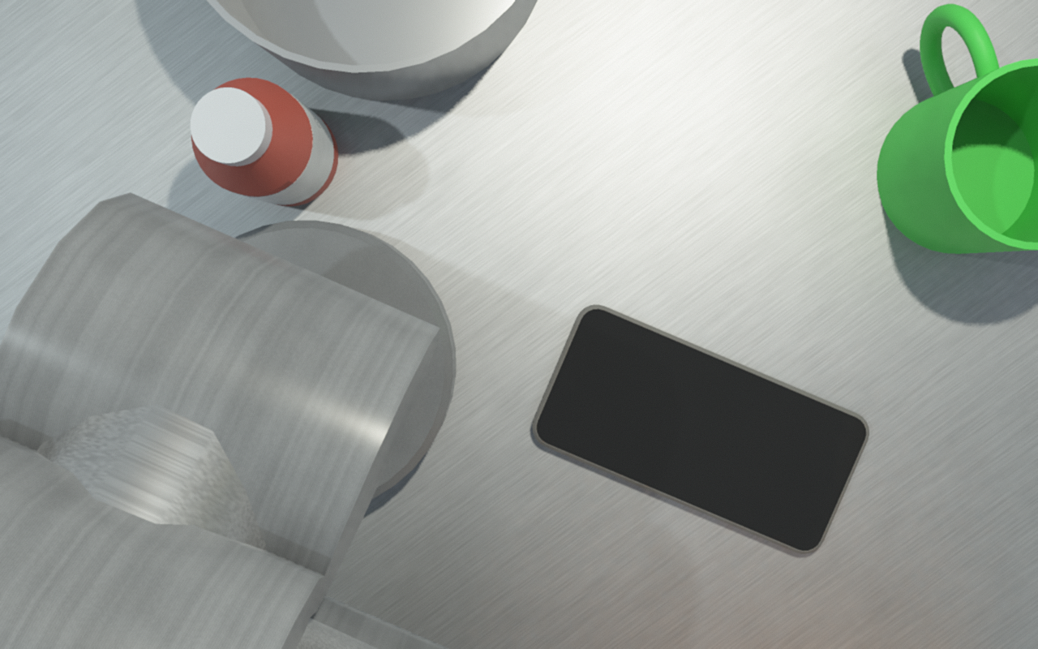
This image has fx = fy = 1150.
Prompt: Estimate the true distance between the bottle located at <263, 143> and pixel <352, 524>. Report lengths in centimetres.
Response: ~17 cm

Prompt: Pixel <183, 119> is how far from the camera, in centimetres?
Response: ~58 cm

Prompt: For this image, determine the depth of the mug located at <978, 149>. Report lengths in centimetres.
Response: ~57 cm

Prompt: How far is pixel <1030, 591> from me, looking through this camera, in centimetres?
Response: ~59 cm

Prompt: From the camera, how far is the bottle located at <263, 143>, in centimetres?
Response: ~46 cm

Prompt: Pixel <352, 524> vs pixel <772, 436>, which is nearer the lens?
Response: pixel <352, 524>

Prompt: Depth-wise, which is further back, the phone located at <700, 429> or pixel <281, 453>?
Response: the phone located at <700, 429>

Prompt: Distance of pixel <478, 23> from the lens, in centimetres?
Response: ~57 cm

